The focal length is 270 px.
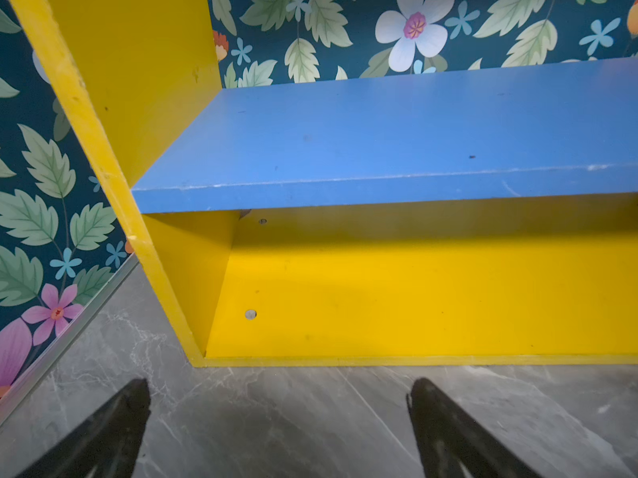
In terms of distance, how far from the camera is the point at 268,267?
0.261 metres

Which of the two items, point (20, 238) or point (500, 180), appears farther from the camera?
point (20, 238)

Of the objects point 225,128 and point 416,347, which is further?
point 416,347

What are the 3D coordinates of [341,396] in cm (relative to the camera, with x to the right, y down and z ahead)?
(1.4, 10.2, 18.8)

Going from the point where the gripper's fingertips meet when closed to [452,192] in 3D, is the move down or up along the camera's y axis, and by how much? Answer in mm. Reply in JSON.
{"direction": "up", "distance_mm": 70}

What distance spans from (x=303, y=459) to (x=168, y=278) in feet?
0.422

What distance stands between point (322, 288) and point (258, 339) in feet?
0.234

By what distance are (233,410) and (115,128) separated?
17.2 centimetres

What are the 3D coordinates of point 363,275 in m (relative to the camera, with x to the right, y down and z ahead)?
(0.039, 0.032, 0.258)

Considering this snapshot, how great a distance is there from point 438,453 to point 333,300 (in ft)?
0.483

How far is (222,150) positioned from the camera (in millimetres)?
138

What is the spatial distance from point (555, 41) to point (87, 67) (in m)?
0.483

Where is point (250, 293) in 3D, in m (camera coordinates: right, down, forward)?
(-0.063, 0.046, 0.235)

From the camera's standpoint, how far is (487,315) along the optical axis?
0.231m

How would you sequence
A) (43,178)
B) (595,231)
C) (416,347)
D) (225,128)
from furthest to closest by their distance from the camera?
(595,231) → (43,178) → (416,347) → (225,128)

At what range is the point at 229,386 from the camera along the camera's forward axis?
186 millimetres

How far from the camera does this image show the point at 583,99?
0.187 metres

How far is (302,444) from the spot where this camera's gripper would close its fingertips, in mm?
98

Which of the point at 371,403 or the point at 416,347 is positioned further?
the point at 416,347

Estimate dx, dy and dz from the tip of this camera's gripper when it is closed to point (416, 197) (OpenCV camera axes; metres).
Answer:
(0.054, -0.068, 0.028)

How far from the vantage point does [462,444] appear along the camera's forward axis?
0.262ft

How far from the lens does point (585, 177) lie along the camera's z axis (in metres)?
0.121

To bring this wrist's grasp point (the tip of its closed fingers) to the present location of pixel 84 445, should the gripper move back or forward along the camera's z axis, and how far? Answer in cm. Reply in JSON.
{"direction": "back", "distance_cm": 4.0}

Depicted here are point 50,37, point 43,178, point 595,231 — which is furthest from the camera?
point 595,231

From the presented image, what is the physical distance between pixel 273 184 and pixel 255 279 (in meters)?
0.153

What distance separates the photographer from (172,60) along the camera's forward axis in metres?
0.151

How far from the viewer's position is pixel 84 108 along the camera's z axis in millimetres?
87
